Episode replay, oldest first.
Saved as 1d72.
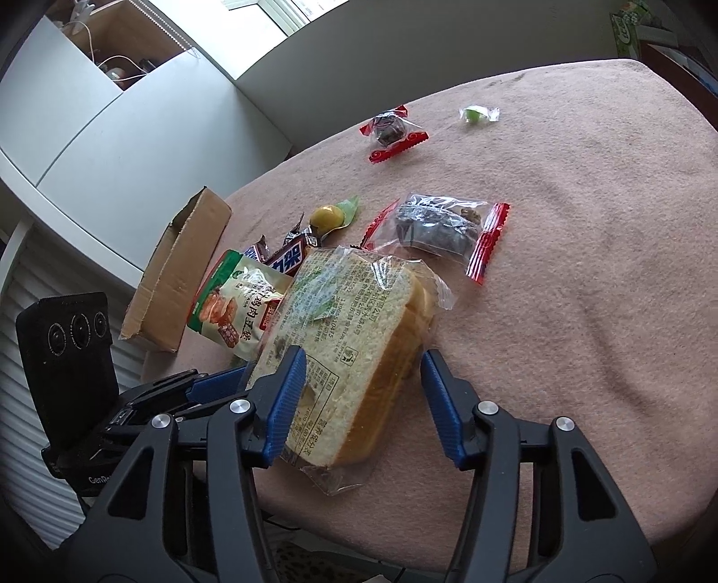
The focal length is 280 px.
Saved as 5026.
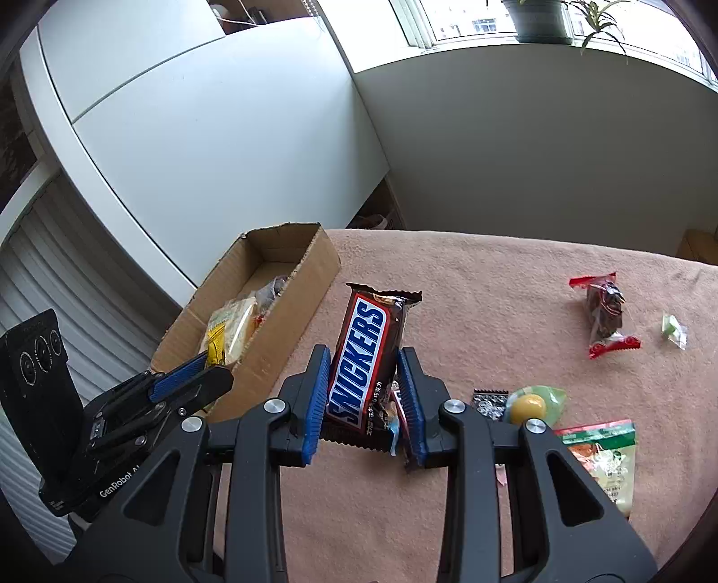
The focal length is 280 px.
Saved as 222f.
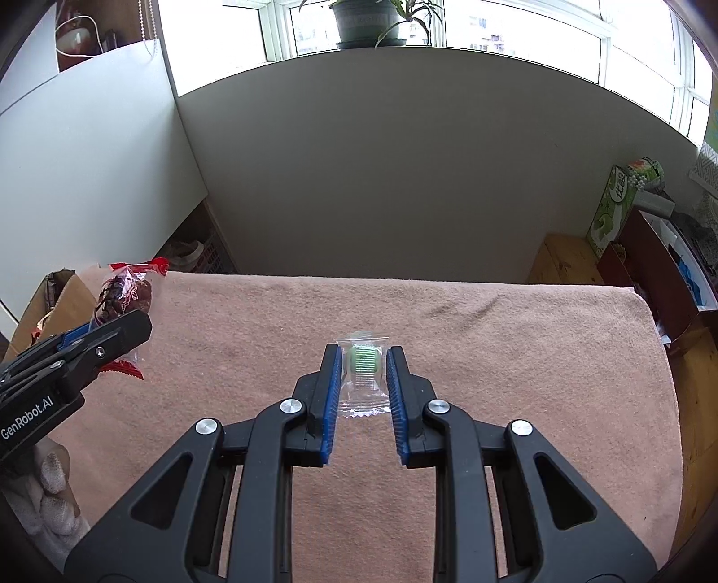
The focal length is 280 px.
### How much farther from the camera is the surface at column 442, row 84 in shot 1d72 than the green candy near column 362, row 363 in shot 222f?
0.465 m

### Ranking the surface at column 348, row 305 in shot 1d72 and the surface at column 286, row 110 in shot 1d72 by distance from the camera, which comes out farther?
The surface at column 286, row 110 in shot 1d72

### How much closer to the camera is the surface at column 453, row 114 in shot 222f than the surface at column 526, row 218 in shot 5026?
0.208 m

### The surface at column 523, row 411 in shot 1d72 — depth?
0.093 m

